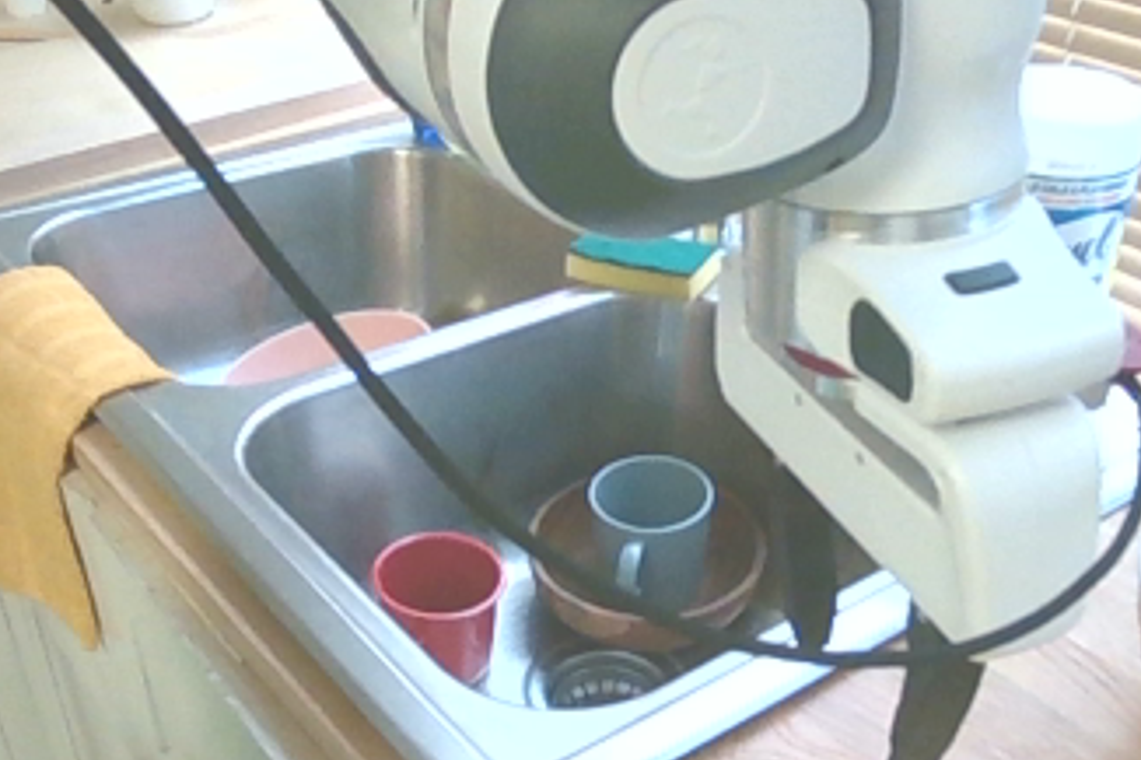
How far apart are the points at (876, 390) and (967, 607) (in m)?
0.069
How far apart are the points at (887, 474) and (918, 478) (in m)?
0.017
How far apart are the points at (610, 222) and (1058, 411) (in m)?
0.139
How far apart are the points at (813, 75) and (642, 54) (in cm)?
4.6
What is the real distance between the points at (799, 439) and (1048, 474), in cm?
12.5
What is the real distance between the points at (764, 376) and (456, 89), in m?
0.195
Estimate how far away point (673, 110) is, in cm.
33.0
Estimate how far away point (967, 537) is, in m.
0.391
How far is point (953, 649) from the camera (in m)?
0.464
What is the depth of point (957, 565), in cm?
40.9
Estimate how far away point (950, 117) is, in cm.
38.2
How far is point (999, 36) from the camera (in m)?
0.372
